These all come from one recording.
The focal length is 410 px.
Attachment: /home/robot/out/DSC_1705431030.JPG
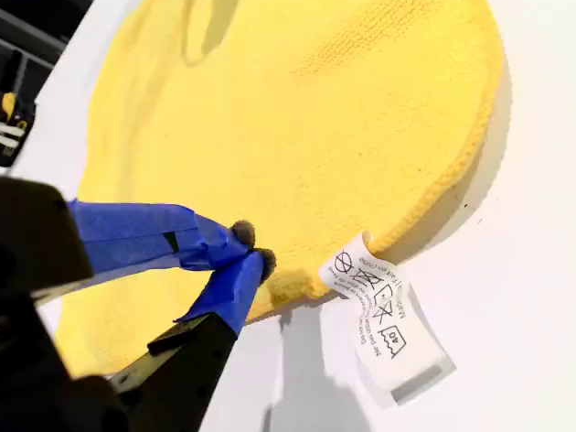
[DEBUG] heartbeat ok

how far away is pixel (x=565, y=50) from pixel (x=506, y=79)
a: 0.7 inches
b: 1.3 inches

a

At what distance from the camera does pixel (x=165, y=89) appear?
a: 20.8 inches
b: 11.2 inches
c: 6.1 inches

b

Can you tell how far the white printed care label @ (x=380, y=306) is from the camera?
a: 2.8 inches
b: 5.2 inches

b

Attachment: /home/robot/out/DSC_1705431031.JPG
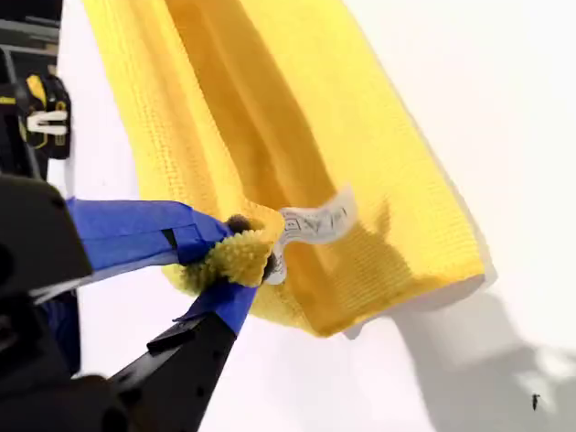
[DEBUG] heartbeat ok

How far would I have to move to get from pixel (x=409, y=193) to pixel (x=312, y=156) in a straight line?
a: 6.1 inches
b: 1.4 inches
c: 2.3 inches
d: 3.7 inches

c

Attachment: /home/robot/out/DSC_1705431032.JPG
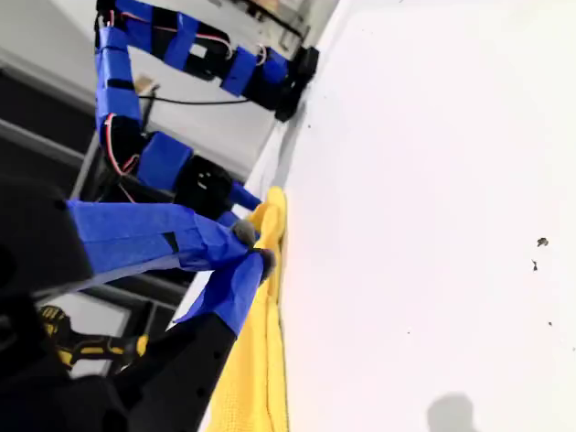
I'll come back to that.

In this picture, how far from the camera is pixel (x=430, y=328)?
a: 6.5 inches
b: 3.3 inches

a

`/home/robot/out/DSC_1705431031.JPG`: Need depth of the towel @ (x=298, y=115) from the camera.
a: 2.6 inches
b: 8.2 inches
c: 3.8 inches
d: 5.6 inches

b

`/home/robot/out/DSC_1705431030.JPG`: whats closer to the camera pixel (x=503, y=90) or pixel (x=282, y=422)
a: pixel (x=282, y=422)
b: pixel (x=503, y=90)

b

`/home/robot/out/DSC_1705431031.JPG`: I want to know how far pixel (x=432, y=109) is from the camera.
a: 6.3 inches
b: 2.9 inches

a

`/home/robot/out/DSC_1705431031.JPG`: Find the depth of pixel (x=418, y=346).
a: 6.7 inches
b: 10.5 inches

a

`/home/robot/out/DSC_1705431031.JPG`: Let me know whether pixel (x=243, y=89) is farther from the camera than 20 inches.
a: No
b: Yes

a

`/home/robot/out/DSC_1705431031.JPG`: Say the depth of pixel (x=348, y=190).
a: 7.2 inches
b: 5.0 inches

a

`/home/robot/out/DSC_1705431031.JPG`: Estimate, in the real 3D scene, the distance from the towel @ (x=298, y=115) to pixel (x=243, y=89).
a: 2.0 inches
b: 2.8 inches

a

